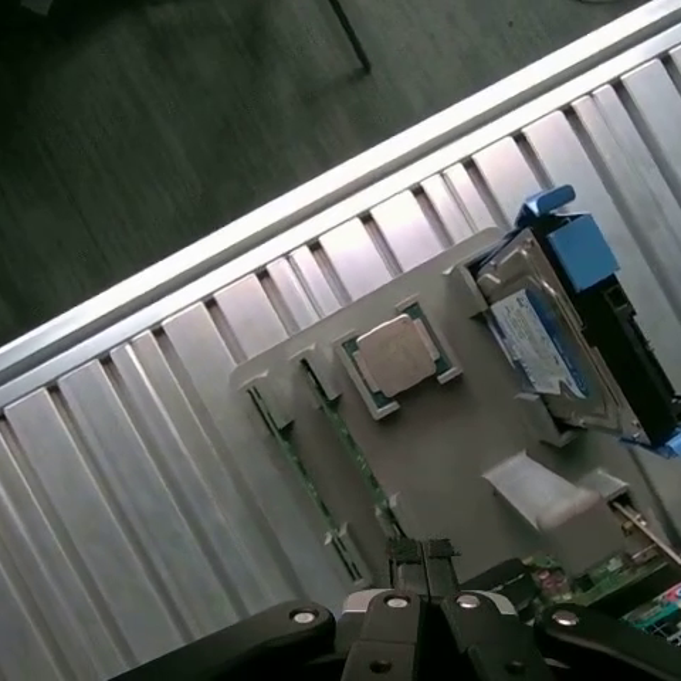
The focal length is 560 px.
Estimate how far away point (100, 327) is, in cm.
37.3
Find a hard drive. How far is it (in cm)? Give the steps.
Pixel: (559, 318)
Opposite edges: (515, 224), (634, 443)
Size in the image = sqrt((634 - 515)^2 + (443 - 224)^2) = 249 px
Physical size: about 10.7 cm
Distance from the camera = focal length * physical size / size in the image = 560 * 10.7 / 249 = 24.1 cm
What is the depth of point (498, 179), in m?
0.383
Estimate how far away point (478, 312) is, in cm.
35.7
